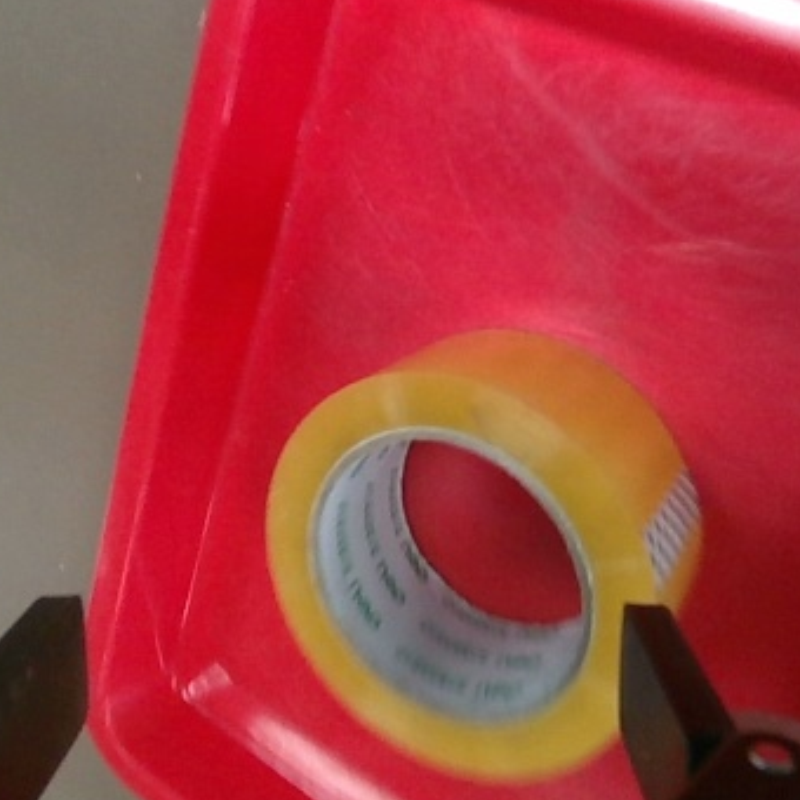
can u tell if the tray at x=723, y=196 is left or right of gripper From what I can see, right.
Is the gripper currently to the right of the tape, so that it must move left? Yes or no? No
Looking at the wrist camera feed, what's the up/down separation between the tray and the gripper's pointing line? Report lengths in cm. Approximately 7.6 centimeters up.
